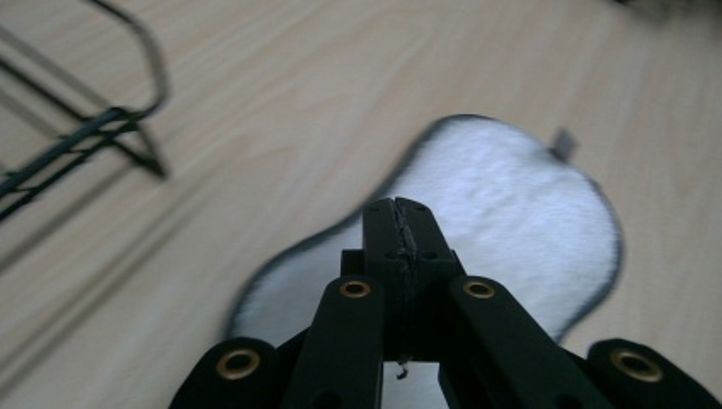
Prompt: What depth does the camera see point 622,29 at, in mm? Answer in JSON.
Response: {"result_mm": 252}

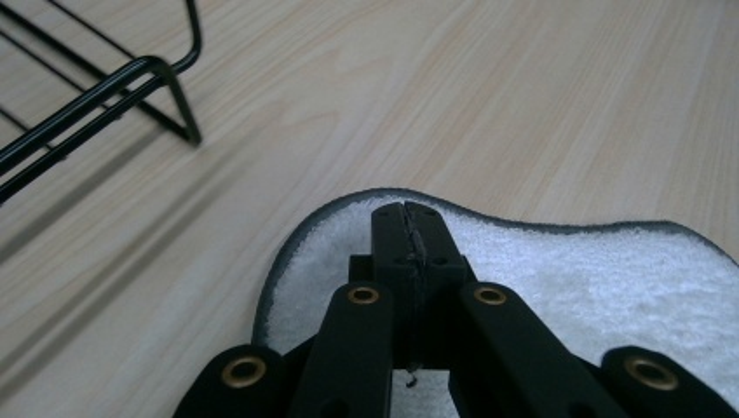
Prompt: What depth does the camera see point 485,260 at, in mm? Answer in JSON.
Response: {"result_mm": 121}

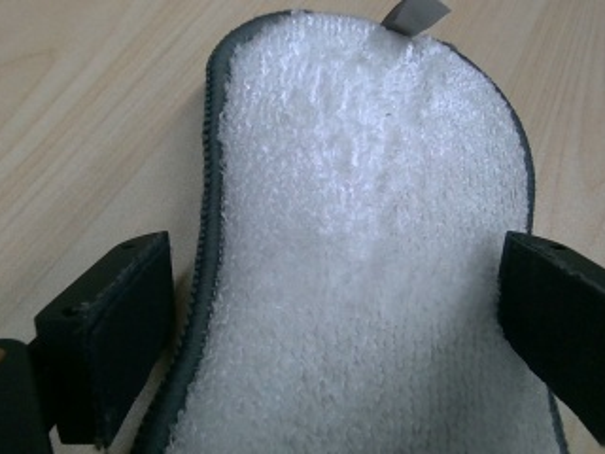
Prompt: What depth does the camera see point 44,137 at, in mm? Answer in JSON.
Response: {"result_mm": 117}

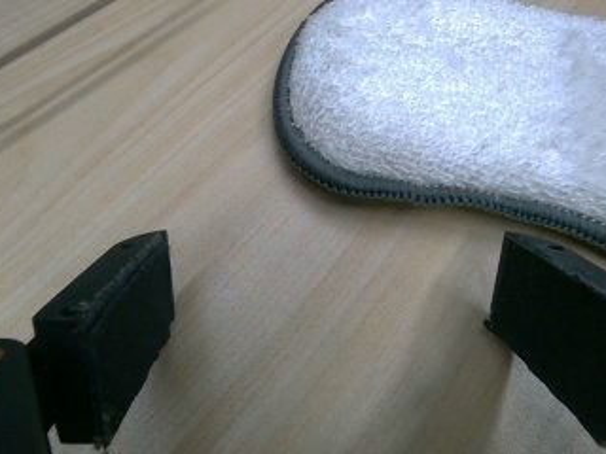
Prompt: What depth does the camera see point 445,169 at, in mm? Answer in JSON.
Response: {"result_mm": 117}

